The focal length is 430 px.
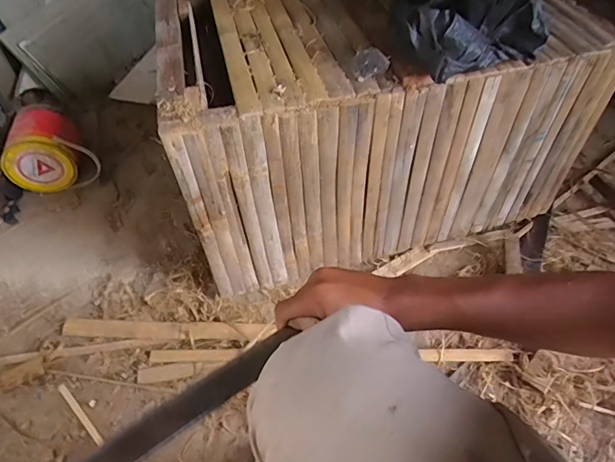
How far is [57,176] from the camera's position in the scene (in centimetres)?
106.8

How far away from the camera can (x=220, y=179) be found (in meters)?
0.66

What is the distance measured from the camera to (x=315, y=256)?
34.04 inches

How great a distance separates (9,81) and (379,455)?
1444mm

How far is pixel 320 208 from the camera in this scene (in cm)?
77.4

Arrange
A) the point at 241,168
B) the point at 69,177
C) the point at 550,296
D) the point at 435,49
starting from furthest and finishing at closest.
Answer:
the point at 69,177 > the point at 241,168 > the point at 435,49 > the point at 550,296

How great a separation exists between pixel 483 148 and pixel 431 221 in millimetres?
185

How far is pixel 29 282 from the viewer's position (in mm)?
941

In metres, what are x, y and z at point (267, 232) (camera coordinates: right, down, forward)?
(-0.071, 0.003, 0.783)

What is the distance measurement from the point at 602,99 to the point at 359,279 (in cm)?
68.0

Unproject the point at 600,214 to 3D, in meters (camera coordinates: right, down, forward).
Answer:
(0.718, -0.039, 1.020)

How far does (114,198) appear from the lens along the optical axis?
1084 millimetres

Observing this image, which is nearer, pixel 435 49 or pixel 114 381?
pixel 435 49

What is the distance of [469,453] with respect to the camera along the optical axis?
0.25 meters

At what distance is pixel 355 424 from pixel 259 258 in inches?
23.94

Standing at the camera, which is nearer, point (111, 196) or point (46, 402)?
point (46, 402)

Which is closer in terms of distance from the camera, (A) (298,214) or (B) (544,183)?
(A) (298,214)

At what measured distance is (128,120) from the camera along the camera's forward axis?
1.26m

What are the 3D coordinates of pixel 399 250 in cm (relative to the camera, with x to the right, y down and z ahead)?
(20.1, 4.3, 93.0)

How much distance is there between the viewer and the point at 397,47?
61.5 cm

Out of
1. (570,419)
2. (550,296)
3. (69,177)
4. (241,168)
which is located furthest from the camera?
(69,177)

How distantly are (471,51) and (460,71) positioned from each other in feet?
0.10

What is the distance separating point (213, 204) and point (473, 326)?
1.461 ft
